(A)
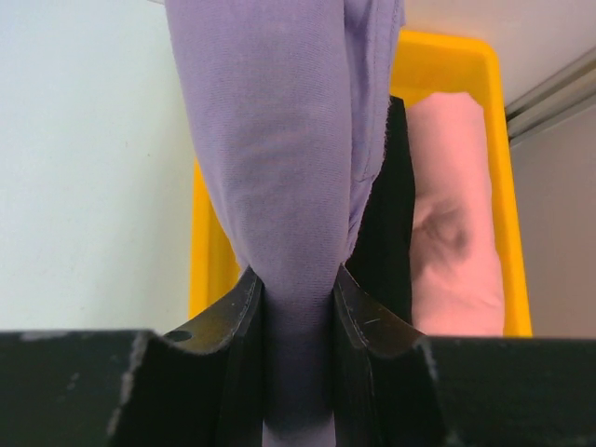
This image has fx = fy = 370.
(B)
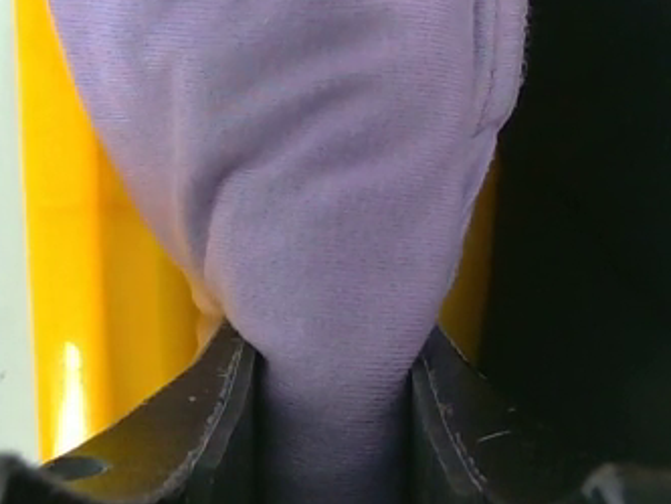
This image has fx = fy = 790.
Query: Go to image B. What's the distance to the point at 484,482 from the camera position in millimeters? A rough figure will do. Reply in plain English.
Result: Seen from the camera, the point at 484,482 lies at a depth of 70 millimetres.
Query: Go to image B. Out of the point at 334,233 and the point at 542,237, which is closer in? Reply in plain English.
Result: In the comparison between the point at 334,233 and the point at 542,237, the closer to the camera is the point at 334,233.
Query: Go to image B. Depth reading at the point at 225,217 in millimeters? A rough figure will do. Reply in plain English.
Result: The depth of the point at 225,217 is 115 millimetres.
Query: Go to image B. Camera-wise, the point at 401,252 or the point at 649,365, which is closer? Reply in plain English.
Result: Between the point at 401,252 and the point at 649,365, the one more in the foreground is the point at 401,252.
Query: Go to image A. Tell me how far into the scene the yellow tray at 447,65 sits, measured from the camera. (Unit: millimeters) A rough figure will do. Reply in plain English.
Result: The yellow tray at 447,65 is at a depth of 322 millimetres.
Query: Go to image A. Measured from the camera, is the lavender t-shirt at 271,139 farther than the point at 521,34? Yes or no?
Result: no
